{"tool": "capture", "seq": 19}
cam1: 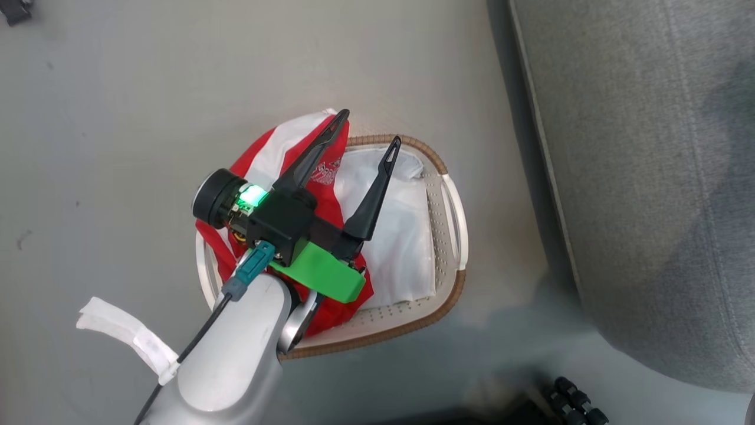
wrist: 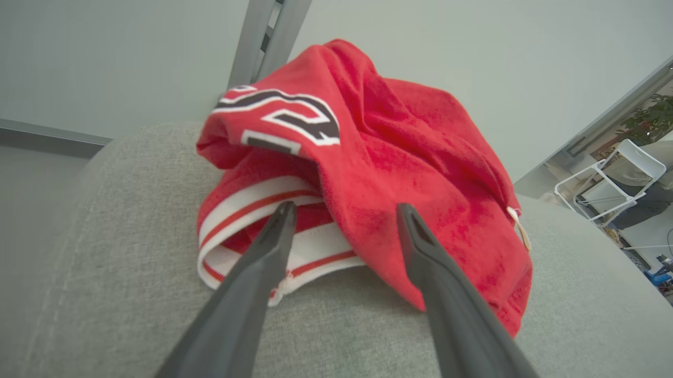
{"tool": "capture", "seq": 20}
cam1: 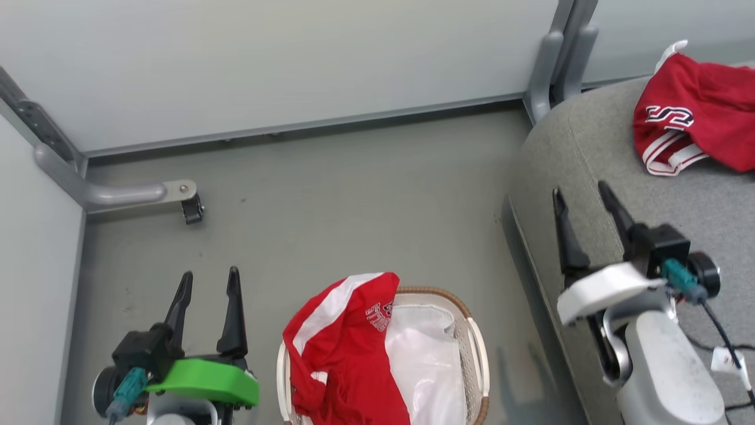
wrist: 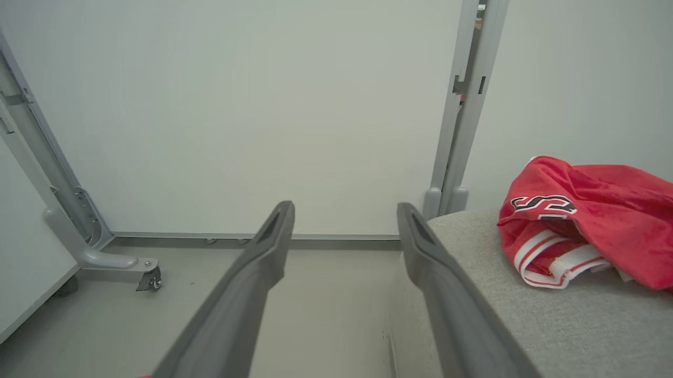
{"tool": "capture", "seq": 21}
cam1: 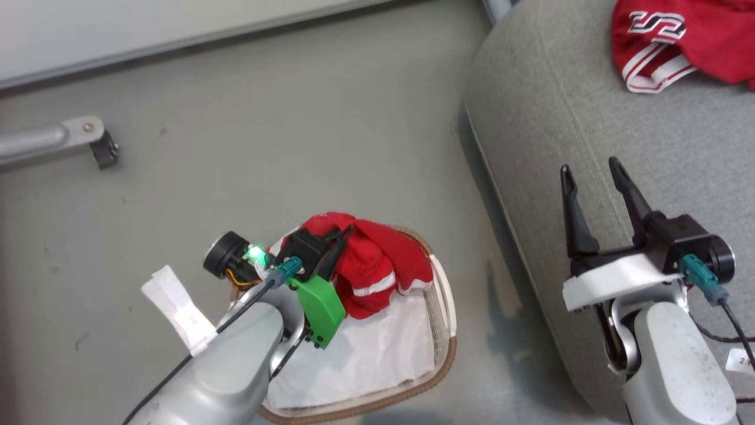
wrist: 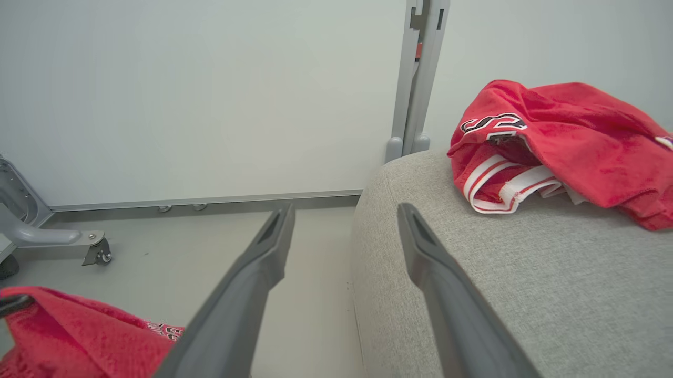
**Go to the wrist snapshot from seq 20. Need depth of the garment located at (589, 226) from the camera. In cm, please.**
~22.0 centimeters

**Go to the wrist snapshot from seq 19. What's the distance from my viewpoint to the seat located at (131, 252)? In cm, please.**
~12.0 centimeters

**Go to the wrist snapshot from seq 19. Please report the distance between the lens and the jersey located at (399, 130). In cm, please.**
~14.1 centimeters

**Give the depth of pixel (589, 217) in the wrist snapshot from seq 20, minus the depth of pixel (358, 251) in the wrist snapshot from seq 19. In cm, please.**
12.7 centimeters

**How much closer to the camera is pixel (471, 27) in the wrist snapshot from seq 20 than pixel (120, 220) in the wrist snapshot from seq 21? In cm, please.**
26.4 centimeters

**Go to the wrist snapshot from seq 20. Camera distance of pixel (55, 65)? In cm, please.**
~53.4 centimeters

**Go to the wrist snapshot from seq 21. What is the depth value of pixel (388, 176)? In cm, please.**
~35.0 centimeters

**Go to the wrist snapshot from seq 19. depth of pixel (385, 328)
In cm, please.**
~13.6 centimeters

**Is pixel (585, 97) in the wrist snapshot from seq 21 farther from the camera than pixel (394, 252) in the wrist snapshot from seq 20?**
nope

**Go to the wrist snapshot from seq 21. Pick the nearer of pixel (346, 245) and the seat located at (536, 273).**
the seat located at (536, 273)

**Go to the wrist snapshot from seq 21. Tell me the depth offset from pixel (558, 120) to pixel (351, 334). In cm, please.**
~25.3 centimeters

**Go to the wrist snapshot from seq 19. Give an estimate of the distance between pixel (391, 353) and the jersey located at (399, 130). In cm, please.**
~11.6 centimeters

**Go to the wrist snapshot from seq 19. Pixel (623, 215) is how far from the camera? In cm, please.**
~227.7 centimeters

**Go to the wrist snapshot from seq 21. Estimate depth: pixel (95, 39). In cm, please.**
~46.3 centimeters

